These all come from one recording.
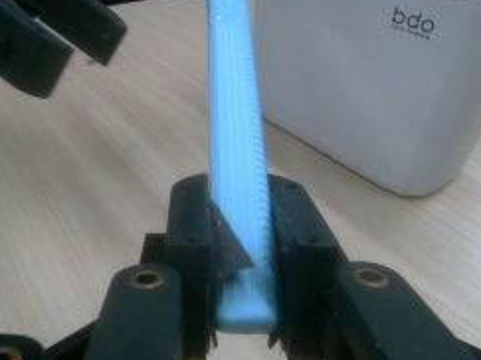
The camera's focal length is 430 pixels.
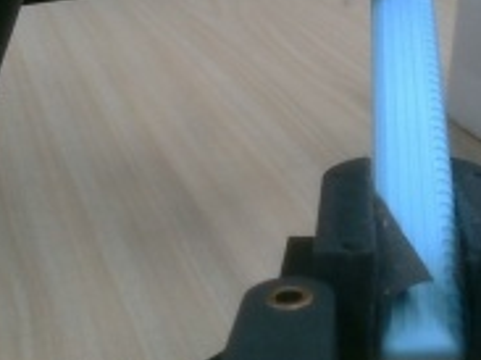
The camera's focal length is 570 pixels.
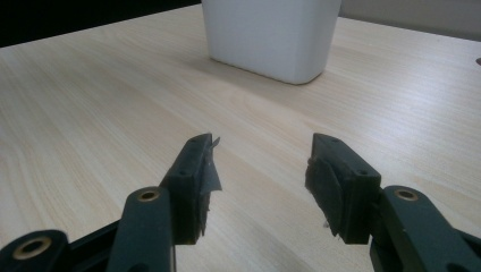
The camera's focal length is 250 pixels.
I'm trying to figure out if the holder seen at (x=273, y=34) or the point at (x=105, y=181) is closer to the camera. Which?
the point at (x=105, y=181)
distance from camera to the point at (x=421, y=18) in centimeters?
~133.2 cm
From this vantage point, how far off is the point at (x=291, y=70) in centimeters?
~25.0 cm
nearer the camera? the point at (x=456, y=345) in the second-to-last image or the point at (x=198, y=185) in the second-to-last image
the point at (x=456, y=345) in the second-to-last image
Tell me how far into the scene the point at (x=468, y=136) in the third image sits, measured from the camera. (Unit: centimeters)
~19.4 cm
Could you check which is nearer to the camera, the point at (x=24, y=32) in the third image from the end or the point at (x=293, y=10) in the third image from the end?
the point at (x=24, y=32) in the third image from the end
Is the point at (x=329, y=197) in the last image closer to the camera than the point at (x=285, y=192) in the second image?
yes
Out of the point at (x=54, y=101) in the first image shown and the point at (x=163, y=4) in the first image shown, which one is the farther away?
the point at (x=163, y=4) in the first image shown
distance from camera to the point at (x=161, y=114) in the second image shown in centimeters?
~31.8 cm
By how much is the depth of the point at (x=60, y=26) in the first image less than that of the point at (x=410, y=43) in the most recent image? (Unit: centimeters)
15.7 cm
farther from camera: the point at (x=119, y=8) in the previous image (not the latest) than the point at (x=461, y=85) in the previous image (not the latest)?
yes
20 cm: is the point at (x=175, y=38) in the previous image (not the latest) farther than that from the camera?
yes
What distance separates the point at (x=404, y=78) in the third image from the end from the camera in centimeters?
~22.0 cm
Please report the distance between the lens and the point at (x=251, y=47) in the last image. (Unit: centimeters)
~26.4 cm
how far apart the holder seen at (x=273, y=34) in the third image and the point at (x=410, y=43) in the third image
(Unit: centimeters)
~24.7 cm
